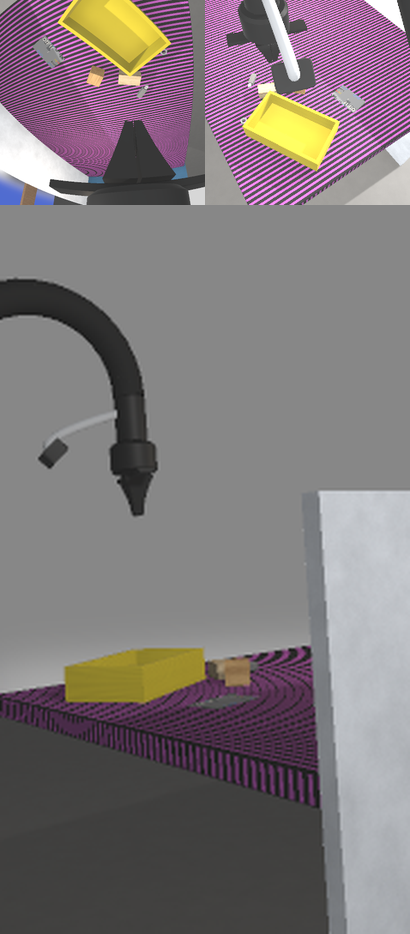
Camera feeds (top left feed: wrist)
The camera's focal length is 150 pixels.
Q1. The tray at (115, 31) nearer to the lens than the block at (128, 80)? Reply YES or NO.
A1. YES

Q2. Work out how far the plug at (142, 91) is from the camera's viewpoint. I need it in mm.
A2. about 422 millimeters

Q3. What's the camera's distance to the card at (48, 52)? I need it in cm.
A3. about 37.1 centimeters

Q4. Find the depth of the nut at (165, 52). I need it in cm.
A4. about 33.6 centimeters

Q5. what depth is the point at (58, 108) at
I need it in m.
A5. about 0.528 meters

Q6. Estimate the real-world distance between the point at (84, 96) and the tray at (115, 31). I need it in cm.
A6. about 22.6 centimeters

